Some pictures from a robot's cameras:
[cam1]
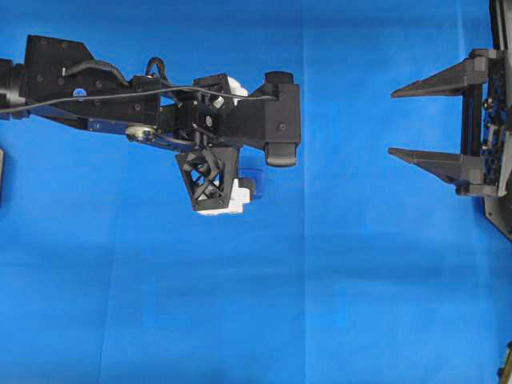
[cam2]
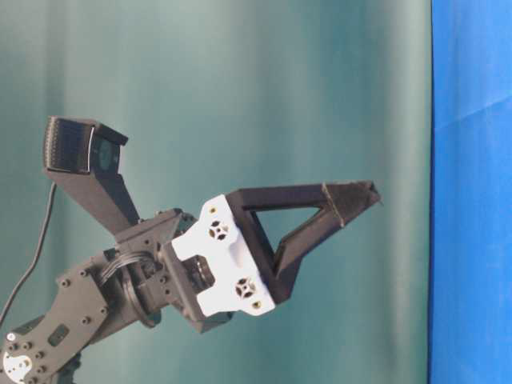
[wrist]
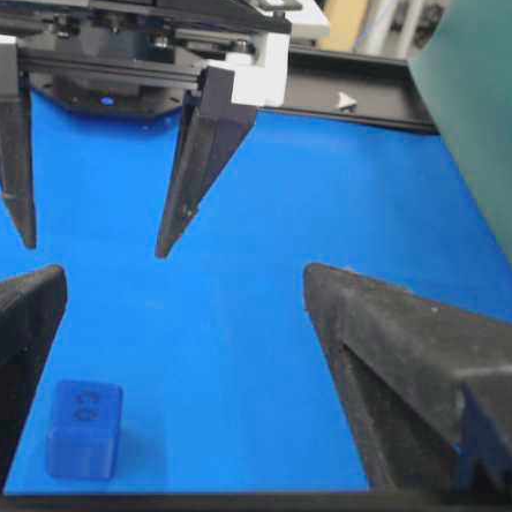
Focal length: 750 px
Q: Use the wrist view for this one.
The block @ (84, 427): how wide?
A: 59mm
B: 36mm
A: B
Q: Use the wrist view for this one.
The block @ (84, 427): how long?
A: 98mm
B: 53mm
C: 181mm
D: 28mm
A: B
